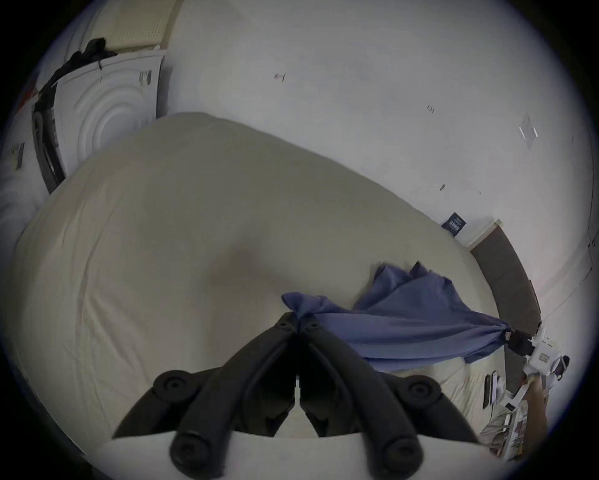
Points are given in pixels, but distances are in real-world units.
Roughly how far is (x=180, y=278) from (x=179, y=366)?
12.6cm

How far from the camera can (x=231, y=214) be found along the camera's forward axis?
32.8 centimetres

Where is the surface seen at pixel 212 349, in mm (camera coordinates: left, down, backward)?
(112, 140, -181)

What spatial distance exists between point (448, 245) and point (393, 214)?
1.462 feet

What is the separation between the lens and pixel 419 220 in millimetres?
715

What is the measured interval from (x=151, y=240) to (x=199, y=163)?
26.1cm

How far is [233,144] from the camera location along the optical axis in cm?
51.8

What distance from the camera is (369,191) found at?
668mm

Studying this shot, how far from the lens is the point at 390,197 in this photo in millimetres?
730

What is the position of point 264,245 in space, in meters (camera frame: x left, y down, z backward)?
(0.064, 0.008, -0.312)

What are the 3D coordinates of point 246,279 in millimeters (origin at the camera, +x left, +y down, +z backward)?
(82, 60, -261)

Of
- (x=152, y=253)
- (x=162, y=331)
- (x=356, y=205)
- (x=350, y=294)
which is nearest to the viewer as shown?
(x=162, y=331)

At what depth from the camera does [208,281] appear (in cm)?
23.5

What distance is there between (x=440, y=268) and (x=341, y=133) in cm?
69.7

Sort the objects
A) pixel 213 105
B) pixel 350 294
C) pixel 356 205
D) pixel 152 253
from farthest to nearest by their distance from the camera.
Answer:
1. pixel 213 105
2. pixel 356 205
3. pixel 350 294
4. pixel 152 253

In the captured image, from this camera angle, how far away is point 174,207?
0.29 meters

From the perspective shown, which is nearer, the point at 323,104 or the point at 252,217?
the point at 252,217

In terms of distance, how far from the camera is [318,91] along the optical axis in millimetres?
568

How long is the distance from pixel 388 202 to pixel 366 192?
0.12 meters

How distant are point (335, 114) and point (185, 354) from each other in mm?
887

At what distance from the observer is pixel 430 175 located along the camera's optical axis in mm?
721

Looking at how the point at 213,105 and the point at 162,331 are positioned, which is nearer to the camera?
the point at 162,331

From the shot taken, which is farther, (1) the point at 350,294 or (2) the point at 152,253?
(1) the point at 350,294
